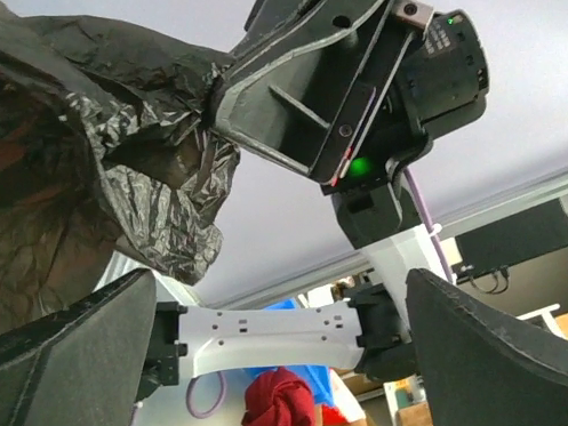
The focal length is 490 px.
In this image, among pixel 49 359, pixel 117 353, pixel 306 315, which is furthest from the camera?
pixel 306 315

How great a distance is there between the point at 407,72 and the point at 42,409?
0.262m

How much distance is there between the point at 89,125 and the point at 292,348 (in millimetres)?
429

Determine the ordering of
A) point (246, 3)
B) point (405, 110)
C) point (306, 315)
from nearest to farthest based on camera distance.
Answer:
point (405, 110), point (306, 315), point (246, 3)

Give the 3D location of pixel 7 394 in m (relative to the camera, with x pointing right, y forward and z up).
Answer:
(-0.039, 0.069, -0.026)

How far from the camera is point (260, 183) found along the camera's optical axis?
31.04 inches

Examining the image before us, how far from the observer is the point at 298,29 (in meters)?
0.188

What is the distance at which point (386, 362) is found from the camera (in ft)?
1.704

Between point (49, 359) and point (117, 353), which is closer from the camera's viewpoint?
point (49, 359)

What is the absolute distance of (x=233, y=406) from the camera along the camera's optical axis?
2.848 ft

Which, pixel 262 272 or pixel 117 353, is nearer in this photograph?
pixel 117 353

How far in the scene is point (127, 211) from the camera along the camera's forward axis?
0.139m

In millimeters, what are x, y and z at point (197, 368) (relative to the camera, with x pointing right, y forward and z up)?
(-89, 504, -159)

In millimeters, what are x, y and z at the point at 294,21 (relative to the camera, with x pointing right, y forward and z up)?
(4, 196, 77)

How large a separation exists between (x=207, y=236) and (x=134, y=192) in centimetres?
3.8

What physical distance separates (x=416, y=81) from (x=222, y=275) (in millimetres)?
661

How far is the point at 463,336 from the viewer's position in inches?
3.91

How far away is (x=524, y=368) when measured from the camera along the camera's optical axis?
74mm

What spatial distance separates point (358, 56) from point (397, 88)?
8.8 centimetres

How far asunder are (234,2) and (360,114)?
1.557ft

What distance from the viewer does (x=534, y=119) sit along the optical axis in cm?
73.7

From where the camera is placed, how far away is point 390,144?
32.9 cm

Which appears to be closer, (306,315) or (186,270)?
(186,270)
